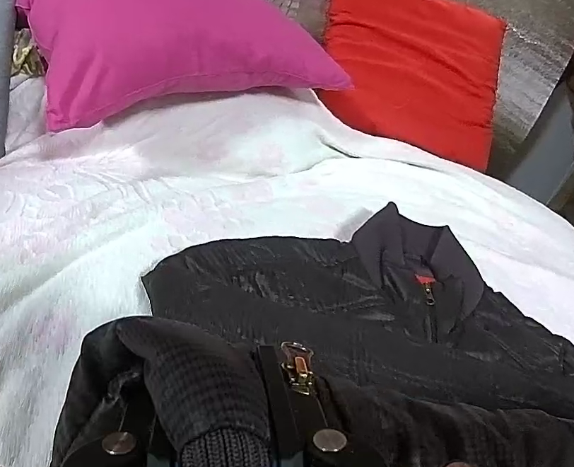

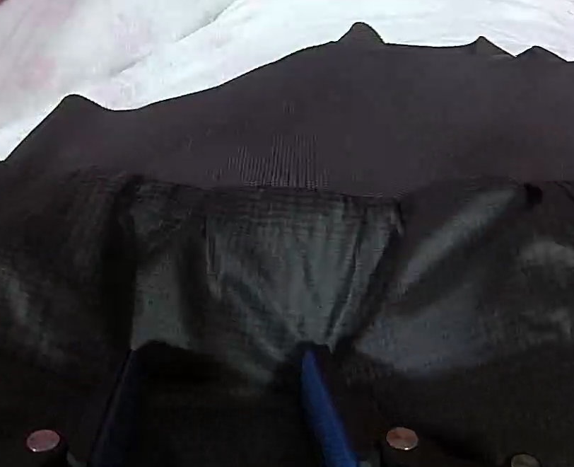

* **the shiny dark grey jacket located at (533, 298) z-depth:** 109 mm
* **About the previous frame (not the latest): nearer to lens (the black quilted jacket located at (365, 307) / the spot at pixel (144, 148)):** the black quilted jacket located at (365, 307)
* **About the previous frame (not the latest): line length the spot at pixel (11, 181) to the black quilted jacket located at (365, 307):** 402 mm
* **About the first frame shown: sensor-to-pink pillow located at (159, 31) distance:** 406 mm
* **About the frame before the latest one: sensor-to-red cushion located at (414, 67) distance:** 795 mm
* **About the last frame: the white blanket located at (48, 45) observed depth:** 258 mm
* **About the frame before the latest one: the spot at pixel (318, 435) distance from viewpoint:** 75 mm
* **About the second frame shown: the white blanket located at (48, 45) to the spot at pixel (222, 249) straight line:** 247 mm
